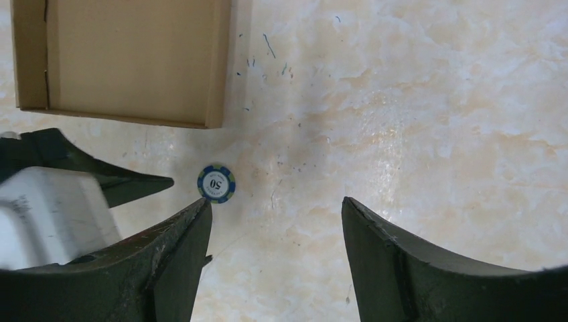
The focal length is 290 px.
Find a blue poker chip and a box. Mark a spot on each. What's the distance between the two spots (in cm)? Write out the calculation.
Blue poker chip: pixel (216, 180), depth ≈ 29.4 cm
Box: pixel (121, 60), depth ≈ 29.0 cm
Difference across the image ≈ 15.5 cm
Depth difference = 29.4 - 29.0 = 0.4 cm
Total distance = √(difference across the image² + depth difference²) = √(15.5² + 0.4²) = 15.5 cm
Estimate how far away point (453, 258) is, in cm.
7.5
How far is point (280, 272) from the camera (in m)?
0.299
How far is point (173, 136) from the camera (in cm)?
29.5
